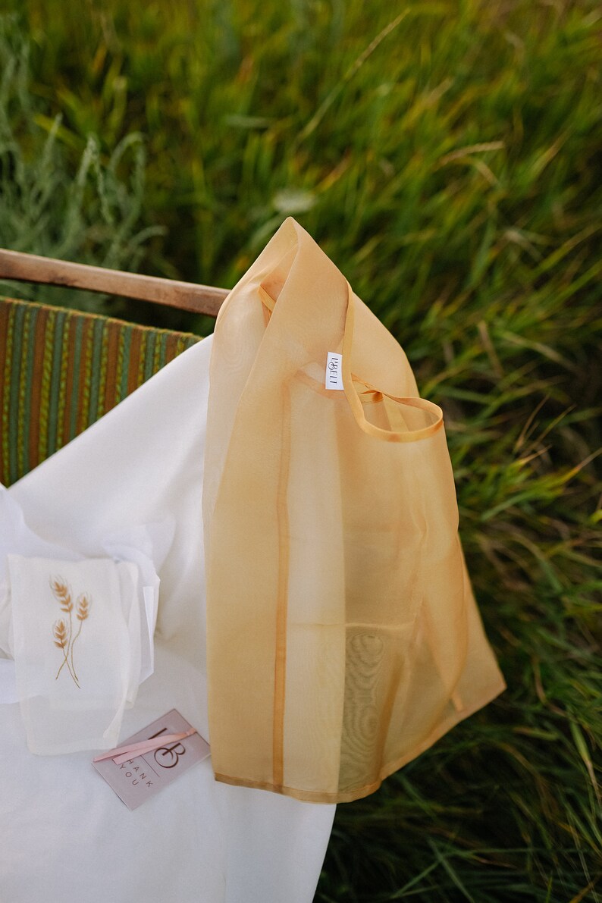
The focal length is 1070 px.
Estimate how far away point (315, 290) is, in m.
0.913
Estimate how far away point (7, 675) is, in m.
0.962
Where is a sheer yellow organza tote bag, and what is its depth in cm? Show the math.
Location: (330, 543)
Endpoints: (289, 218), (352, 797)
Size in the image = sqrt((352 - 289)**2 + (797 - 218)**2) = 582 px
True size ~ 50.7 cm
Depth = focal length * true size / size in the image = 1070 * 50.7 / 582 = 93.2 cm
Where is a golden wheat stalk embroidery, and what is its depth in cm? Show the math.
Location: (67, 625)
Endpoints: (66, 581), (77, 687)
Size in the image = sqrt((77 - 66)**2 + (687 - 581)**2) = 107 px
True size ~ 10.0 cm
Depth = focal length * true size / size in the image = 1070 * 10.0 / 107 = 100.0 cm
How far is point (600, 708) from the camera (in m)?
1.170
